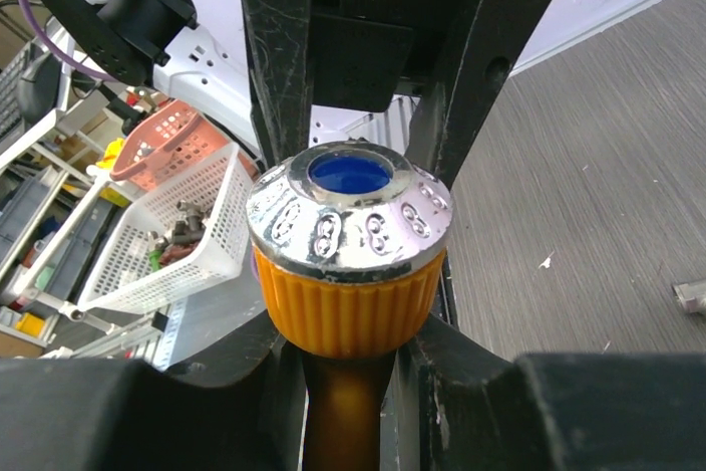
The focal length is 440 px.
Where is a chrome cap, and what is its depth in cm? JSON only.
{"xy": [348, 209], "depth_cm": 7.4}
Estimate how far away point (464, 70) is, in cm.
13.4
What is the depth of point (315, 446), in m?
0.101
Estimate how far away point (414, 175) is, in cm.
8.5
